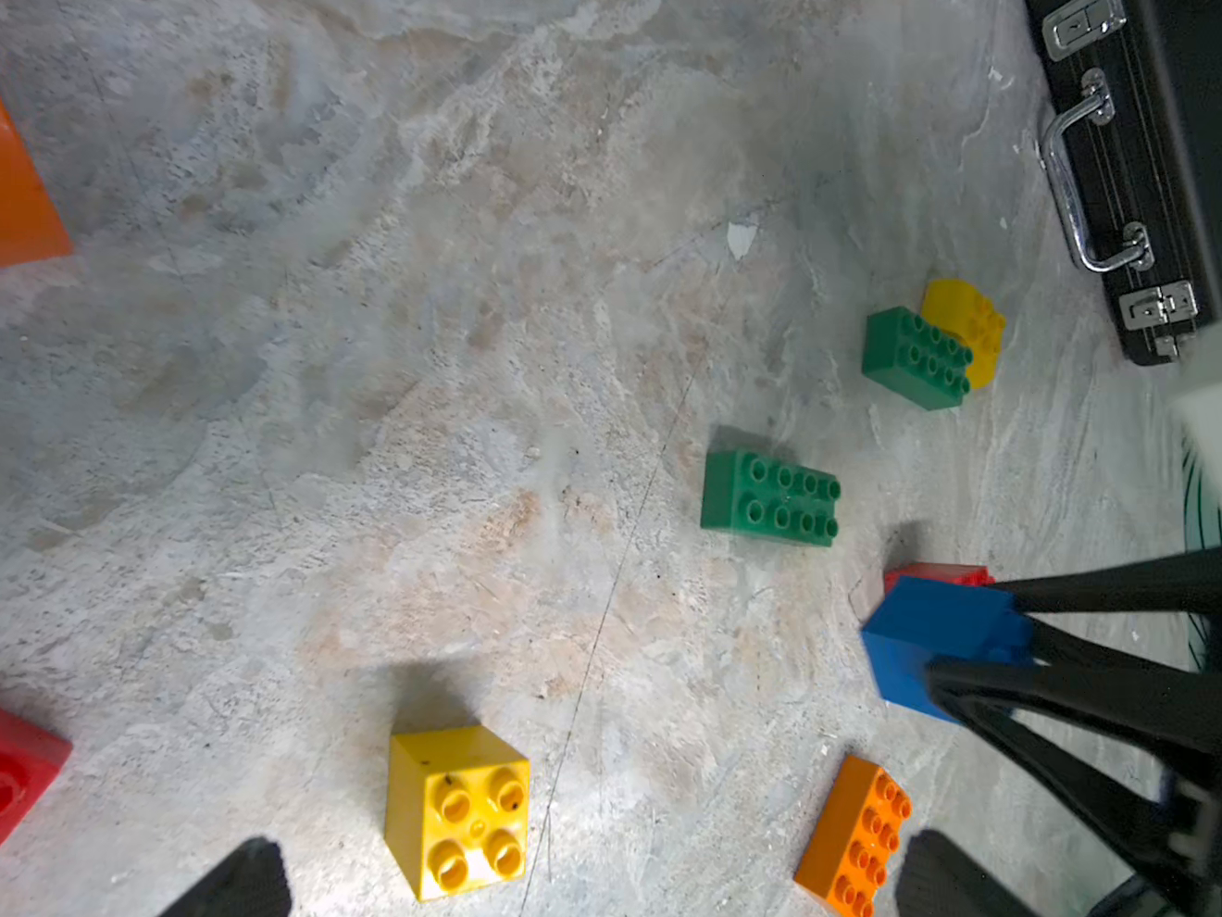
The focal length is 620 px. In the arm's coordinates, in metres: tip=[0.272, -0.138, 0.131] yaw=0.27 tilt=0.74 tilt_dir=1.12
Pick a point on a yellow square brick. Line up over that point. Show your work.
Yellow square brick: at (460, 809)
Where the gripper would land: (395, 690)
Error right in the image ≈ 0.008 m
Error up in the image ≈ -0.023 m
Image right, in the arm's axes = (cos(yaw), sin(yaw)) = (cos(0.27), sin(0.27)) = (0.964, 0.267)
Image up, in the arm's axes = (-sin(yaw), cos(yaw)) = (-0.267, 0.964)
Move = error right * image right + error up * image up = 0.008 * (0.964, 0.267) + (-0.023) * (-0.267, 0.964) = (0.014, -0.020) m
Goal = tip + move = (0.272, -0.138) + (0.014, -0.020) = (0.286, -0.158) m
Distance to move = sqrt(0.014^2 + (-0.020)^2) = 0.024 m
Lined up before moving (within 0.02 m)? 0.024 >= 0.02, so no
